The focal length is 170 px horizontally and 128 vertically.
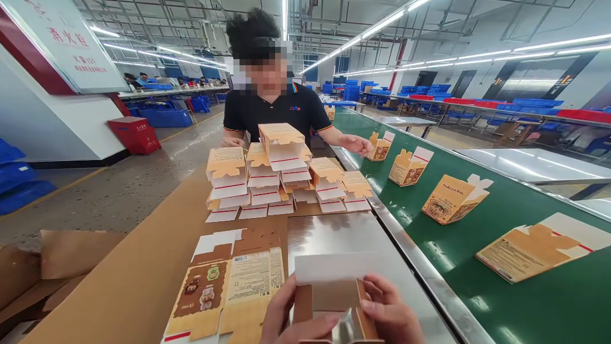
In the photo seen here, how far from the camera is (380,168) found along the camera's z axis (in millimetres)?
818

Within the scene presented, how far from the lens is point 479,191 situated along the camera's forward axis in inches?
15.01

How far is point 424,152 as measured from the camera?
1.818 feet

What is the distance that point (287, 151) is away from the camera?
0.417m

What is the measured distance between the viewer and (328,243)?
15.40 inches

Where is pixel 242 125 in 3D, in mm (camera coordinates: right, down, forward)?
(-307, -296, 891)

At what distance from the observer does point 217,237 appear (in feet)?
1.265

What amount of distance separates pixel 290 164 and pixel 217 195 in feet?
0.577

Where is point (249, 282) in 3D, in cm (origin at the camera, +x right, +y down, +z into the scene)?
(-9.6, 24.7, 29.4)

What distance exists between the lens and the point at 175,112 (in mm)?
3646

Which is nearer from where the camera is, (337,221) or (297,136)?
(297,136)

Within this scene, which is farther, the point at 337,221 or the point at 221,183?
the point at 337,221

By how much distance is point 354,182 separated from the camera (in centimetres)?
51.8

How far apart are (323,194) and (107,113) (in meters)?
2.914

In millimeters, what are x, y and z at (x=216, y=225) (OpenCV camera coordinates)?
(-218, 174, 439)

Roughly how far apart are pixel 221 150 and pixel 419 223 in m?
0.627

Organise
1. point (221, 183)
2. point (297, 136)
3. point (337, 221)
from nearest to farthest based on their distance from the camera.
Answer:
point (297, 136) → point (221, 183) → point (337, 221)

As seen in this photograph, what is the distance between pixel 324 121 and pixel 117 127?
254.8 cm

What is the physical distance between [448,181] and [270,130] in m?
0.442

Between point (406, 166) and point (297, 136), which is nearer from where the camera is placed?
point (297, 136)

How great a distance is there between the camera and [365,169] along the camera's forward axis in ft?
2.635

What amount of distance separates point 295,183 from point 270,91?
0.530 metres

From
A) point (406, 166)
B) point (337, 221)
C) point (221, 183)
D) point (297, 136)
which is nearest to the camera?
point (297, 136)
